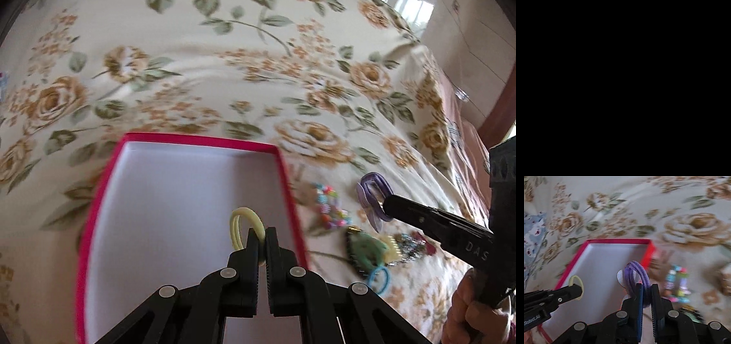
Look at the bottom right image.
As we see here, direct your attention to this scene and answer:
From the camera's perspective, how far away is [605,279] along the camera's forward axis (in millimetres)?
300

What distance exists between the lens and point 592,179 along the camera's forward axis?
467 mm

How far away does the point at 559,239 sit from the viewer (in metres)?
0.607

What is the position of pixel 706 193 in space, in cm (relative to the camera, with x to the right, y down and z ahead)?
(21.2, -18.1, 29.6)

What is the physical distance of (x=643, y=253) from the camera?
28.8cm

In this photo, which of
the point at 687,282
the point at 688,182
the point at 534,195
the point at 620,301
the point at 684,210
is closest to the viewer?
the point at 687,282

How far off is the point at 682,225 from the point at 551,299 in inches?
11.01

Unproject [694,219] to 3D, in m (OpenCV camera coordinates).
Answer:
(0.147, -0.089, 0.267)

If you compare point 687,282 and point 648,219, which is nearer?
point 687,282

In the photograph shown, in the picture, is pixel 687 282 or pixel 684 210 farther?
pixel 684 210

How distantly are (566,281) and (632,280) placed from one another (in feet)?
0.896

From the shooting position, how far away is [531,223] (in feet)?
2.125

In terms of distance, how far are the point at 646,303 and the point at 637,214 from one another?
0.324m

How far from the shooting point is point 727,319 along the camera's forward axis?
0.137 metres

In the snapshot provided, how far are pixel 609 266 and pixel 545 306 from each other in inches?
7.79

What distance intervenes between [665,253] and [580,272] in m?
0.229

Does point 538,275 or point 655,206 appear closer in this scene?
point 655,206

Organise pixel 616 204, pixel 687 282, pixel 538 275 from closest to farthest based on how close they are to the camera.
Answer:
pixel 687 282, pixel 616 204, pixel 538 275

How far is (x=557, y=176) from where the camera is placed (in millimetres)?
492

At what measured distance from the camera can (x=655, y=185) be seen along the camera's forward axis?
420mm

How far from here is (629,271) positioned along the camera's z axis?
14.4 centimetres

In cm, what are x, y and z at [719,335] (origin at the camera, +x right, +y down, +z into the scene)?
(4.5, 4.0, 5.1)

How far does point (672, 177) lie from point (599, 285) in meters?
0.405
